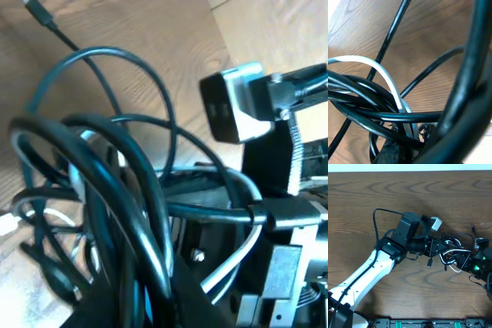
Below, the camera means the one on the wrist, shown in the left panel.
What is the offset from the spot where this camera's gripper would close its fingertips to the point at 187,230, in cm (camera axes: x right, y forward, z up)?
(1.8, 6.2, -0.1)

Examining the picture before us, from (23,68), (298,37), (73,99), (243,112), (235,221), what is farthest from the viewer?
(298,37)

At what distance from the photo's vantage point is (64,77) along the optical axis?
32.1 cm

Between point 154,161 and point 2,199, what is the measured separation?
222mm

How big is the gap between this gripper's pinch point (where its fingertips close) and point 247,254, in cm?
6.8

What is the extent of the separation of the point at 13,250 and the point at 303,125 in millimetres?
739

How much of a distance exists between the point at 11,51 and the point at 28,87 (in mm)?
37

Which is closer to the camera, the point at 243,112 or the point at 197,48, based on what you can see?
the point at 243,112

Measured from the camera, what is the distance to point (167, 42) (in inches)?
20.54

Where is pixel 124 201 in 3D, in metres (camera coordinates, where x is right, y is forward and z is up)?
(-0.009, 0.070, -0.009)

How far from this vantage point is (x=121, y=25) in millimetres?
423

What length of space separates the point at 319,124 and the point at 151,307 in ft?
2.62

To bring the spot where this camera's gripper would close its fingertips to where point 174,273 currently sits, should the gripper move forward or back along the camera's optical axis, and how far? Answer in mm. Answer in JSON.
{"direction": "back", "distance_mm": 20}

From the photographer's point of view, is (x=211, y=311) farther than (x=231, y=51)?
No

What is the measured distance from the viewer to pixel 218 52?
2.309ft

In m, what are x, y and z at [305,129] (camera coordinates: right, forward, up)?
(0.363, 0.777, 0.088)

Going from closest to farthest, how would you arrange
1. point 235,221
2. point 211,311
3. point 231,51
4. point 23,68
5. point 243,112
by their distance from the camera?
point 211,311 → point 235,221 → point 243,112 → point 23,68 → point 231,51

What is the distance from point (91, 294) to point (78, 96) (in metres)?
0.30

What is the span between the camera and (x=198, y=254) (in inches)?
5.93

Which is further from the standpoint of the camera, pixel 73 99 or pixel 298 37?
pixel 298 37

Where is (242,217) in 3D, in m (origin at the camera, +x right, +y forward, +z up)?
(0.035, 0.133, -0.024)

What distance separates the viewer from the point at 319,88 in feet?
0.50

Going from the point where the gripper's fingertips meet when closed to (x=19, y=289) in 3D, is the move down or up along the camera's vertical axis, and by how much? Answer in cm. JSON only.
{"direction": "down", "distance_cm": 7.1}

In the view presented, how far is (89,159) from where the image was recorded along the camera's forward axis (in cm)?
7.1

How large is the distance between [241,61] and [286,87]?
661 mm

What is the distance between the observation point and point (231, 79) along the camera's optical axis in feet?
0.49

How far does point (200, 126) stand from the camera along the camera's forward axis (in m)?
0.56
